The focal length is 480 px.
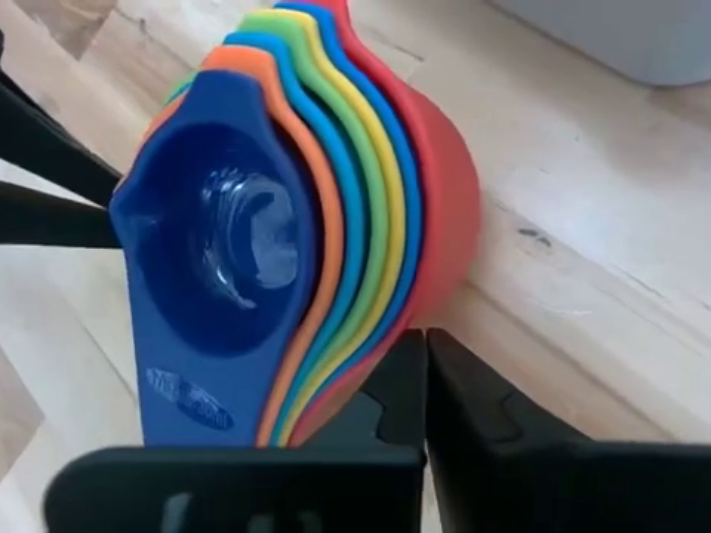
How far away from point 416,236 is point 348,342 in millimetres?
27

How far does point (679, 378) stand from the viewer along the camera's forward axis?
12.6cm

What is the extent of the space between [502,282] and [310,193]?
8.0 cm

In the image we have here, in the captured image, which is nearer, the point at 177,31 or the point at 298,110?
the point at 298,110

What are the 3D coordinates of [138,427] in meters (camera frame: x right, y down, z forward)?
(-0.088, 0.066, 0.200)

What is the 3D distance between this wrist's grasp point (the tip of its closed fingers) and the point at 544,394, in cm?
5.4

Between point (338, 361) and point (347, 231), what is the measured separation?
29 millimetres

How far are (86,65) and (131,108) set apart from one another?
0.147 ft

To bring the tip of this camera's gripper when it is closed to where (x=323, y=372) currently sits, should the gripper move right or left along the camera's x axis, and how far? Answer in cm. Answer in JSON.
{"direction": "left", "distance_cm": 2.2}

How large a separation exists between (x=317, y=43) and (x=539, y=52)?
0.092 metres

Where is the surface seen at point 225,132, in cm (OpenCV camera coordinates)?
(-2.6, -2.8, 10.1)

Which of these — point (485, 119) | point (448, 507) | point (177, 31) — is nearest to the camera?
point (448, 507)

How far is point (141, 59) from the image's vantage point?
0.767ft

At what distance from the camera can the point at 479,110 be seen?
0.529 feet

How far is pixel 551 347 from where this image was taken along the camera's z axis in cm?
14.1

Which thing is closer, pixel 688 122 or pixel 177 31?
pixel 688 122

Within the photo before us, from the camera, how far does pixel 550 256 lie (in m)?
0.145

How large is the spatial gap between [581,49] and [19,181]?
268 mm

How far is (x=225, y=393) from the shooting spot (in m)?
0.109

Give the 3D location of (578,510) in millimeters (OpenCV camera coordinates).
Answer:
(19, 20, 39)

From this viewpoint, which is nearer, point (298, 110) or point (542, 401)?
point (298, 110)

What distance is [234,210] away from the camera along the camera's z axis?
0.118 m

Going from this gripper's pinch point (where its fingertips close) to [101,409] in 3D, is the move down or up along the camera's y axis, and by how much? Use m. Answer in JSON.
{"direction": "down", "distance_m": 0.042}

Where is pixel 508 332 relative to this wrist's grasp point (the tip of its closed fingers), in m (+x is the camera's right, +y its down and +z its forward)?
(0.032, 0.001, 0.038)

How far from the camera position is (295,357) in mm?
103

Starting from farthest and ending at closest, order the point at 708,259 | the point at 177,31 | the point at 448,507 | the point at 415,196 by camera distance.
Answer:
the point at 177,31, the point at 708,259, the point at 415,196, the point at 448,507

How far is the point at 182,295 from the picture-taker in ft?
0.390
